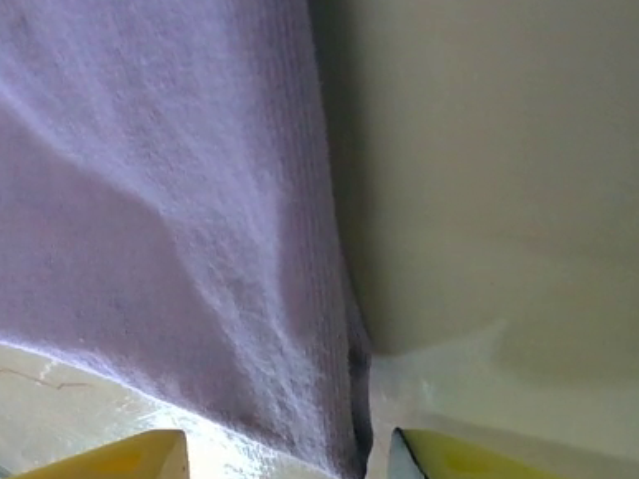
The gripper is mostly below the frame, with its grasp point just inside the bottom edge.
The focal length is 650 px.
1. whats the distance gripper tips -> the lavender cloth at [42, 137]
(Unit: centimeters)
about 6 centimeters
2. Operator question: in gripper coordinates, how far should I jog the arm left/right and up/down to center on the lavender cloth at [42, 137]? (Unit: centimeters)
3 centimeters to the left, 4 centimeters up
